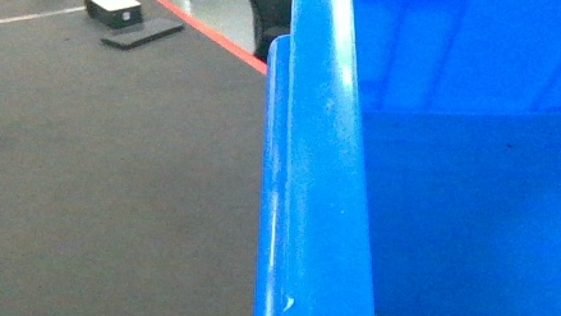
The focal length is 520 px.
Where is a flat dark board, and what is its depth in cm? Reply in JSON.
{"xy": [142, 36], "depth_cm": 101.5}
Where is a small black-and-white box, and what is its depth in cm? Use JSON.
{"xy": [114, 8], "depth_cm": 106.2}
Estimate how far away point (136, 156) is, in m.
0.702
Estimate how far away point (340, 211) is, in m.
0.094
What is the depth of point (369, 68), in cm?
27.5
